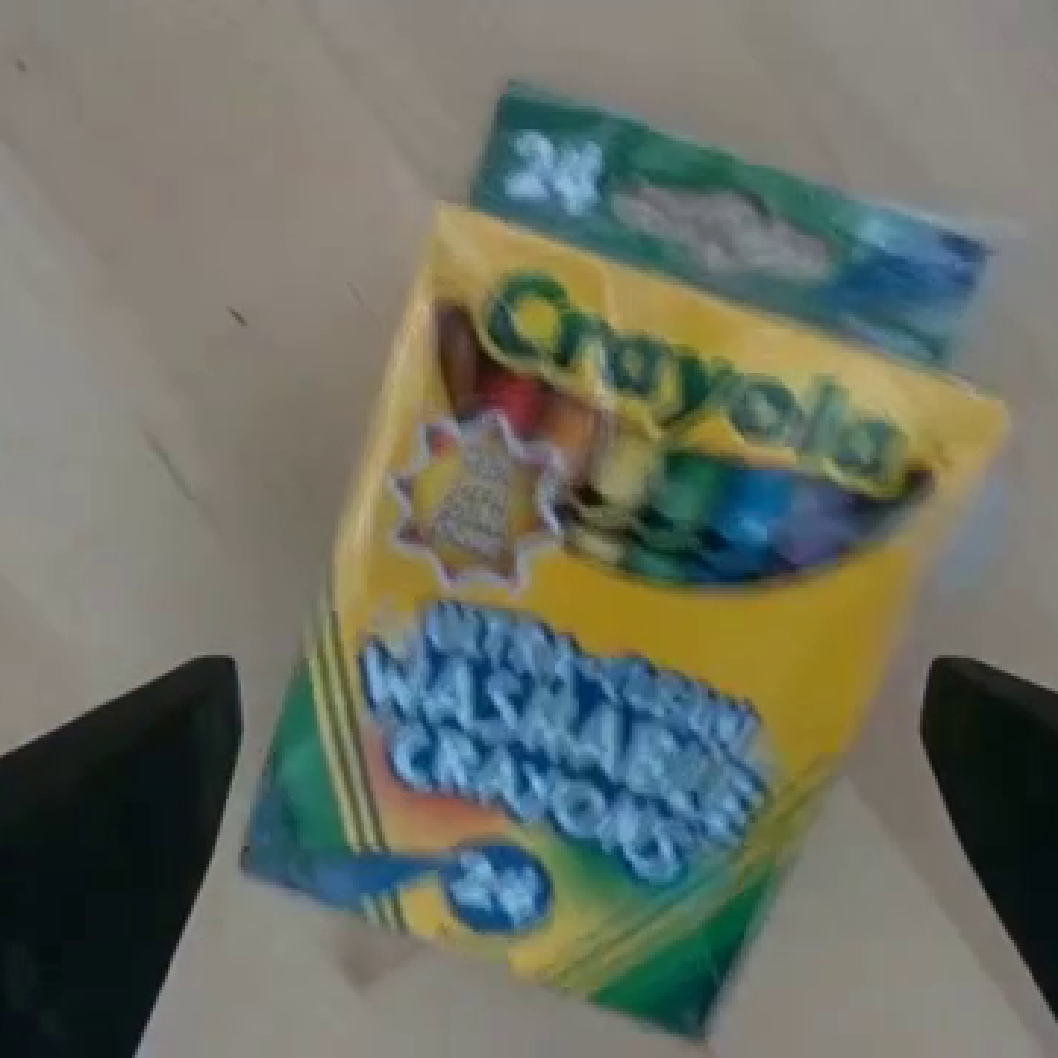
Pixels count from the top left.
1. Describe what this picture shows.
A yellow and green box of Crayola washable crayons lies on a light wood-like surface, with two black gripper fingers at the lower left and right edges.
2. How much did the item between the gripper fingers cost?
Can't tell from the photo
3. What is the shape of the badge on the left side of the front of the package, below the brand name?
A jagged starburst
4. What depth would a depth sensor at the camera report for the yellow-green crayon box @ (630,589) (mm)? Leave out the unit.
117
